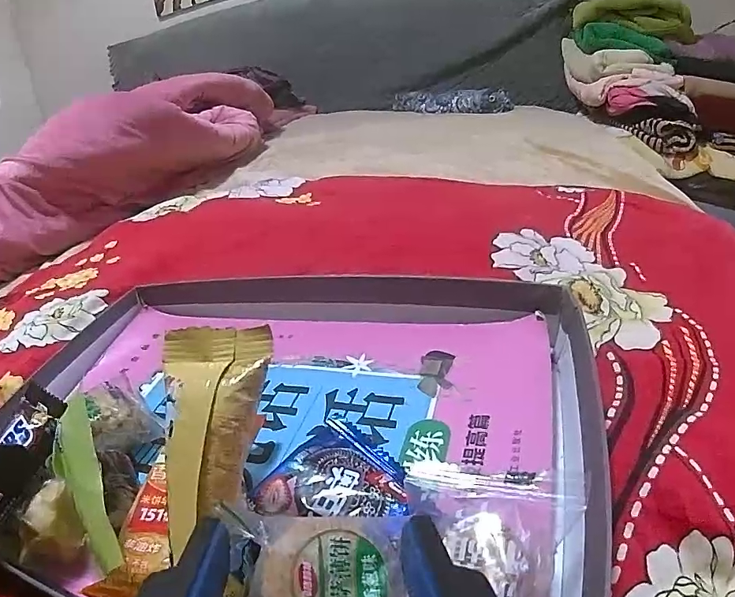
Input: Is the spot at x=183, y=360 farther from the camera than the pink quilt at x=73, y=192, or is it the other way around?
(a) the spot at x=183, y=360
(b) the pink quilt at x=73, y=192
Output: b
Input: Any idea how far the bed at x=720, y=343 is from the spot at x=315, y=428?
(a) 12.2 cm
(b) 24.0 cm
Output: b
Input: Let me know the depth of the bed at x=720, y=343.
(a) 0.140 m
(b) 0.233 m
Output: b
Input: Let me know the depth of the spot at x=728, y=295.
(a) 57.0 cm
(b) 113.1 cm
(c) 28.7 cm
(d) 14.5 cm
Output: c
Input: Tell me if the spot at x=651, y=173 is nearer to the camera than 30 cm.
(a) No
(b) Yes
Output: a
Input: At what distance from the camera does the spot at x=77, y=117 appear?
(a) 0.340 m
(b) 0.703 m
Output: b
